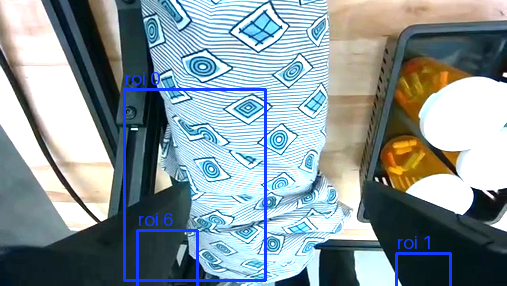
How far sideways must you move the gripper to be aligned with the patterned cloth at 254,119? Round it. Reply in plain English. 1 cm left or so.
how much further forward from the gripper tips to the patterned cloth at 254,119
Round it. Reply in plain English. 3 cm or so.
